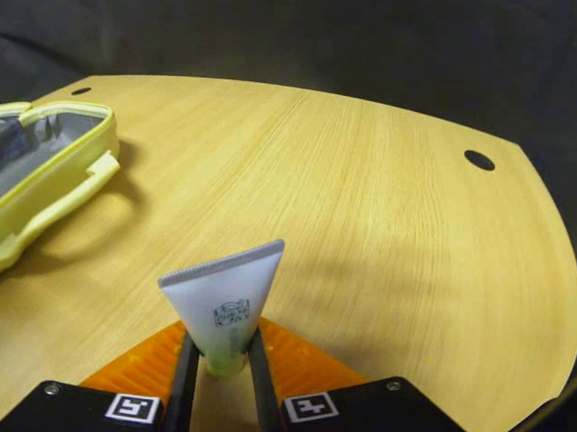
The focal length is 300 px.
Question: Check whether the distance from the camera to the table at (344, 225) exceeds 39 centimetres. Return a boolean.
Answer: false

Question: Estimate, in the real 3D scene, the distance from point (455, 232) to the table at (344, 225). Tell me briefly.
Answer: Point (455, 232) and the table at (344, 225) are 12.6 centimetres apart.

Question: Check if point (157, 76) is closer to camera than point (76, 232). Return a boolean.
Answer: false

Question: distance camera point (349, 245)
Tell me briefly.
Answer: The distance between the lens and point (349, 245) is 25.0 centimetres.

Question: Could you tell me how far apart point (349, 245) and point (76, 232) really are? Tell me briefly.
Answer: The actual distance between point (349, 245) and point (76, 232) is close to 25.4 centimetres.

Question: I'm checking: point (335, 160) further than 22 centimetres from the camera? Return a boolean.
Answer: true

